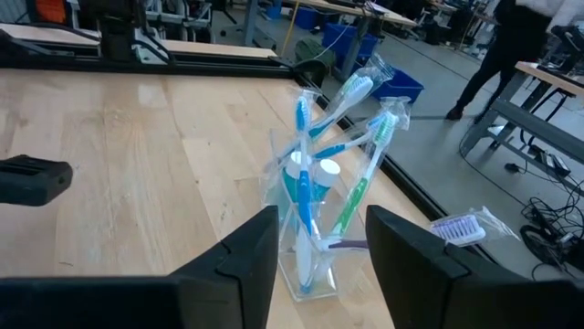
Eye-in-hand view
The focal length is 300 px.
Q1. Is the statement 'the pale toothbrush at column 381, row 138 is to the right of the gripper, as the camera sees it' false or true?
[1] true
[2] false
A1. 1

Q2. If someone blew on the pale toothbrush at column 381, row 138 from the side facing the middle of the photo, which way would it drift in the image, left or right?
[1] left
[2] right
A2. 2

